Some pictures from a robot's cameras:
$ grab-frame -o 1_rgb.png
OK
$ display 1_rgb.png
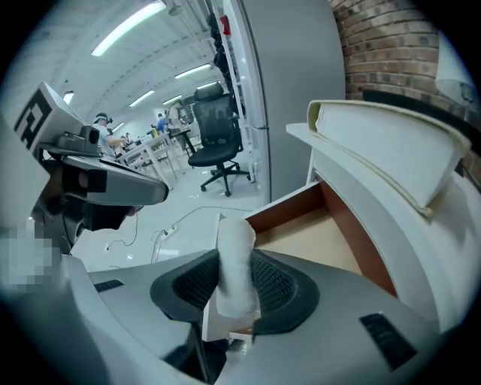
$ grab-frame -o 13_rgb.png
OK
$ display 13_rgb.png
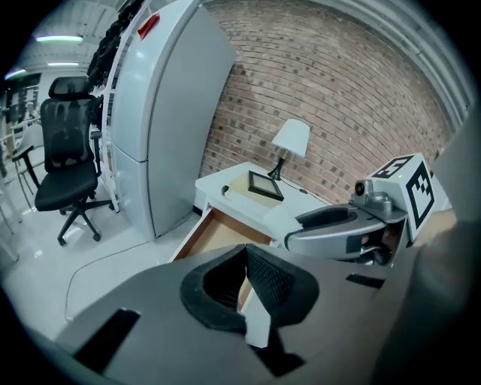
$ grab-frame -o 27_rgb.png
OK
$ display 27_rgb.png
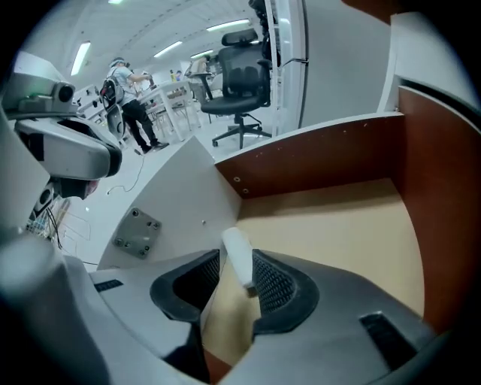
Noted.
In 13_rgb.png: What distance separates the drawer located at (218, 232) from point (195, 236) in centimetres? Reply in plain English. distance from the drawer located at (218, 232) to point (195, 236) is roughly 11.3 cm
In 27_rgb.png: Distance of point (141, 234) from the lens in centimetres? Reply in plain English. Point (141, 234) has a depth from the camera of 8.0 cm.
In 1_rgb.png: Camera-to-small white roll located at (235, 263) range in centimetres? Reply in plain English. The small white roll located at (235, 263) is at a depth of 9.4 cm.
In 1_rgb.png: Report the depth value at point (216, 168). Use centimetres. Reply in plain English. Along the camera's viewing axis, point (216, 168) is 184.3 cm out.
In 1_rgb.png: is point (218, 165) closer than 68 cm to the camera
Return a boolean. false
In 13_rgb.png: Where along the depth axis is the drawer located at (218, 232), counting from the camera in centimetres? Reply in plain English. Seen from the camera, the drawer located at (218, 232) lies at a depth of 50.6 cm.
